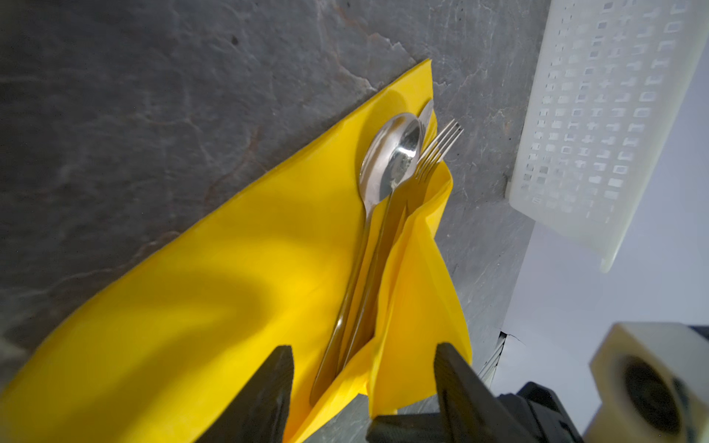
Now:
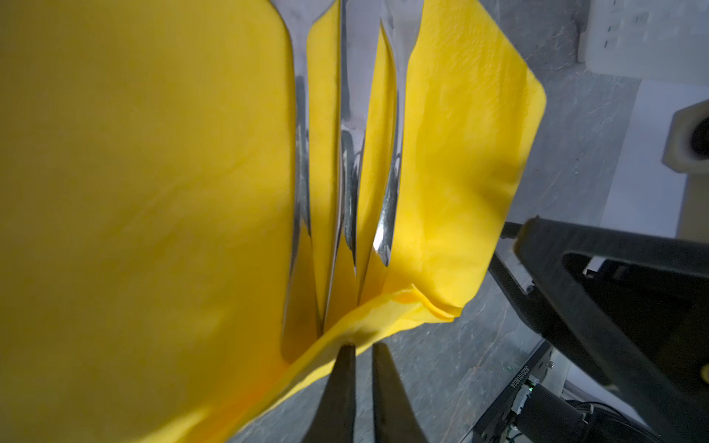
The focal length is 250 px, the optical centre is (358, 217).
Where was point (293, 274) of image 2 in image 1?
[331, 343]
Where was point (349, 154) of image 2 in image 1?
[376, 268]
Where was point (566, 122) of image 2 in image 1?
[494, 233]
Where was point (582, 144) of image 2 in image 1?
[503, 246]
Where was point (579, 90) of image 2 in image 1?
[504, 213]
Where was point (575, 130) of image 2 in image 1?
[500, 238]
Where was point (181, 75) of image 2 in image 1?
[315, 237]
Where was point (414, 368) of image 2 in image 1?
hidden
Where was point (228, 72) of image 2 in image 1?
[334, 233]
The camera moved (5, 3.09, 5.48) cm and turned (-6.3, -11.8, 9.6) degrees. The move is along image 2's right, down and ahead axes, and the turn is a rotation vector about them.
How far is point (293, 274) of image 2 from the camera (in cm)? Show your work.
In image 1: (331, 343)
Lens distortion: small, but non-square pixels can throw off triangulation
Estimated depth ≈ 9.6 cm
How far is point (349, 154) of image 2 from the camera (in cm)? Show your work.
In image 1: (376, 268)
Lens distortion: small
Corrected for the turn = (376, 268) rotated by (6.3, 11.8, -9.6) degrees = (435, 233)
Parallax in x = 435 - 349 = 86 px
Pixels from centre = 435 - 358 = 77 px
Depth = (focal length · move right - pixels from centre · move ahead) / parallax = (250 · 5 - 77 · 5.48) / 86 = (1250 - 421.96) / 86 = 828.04 / 86 = 9.6 cm
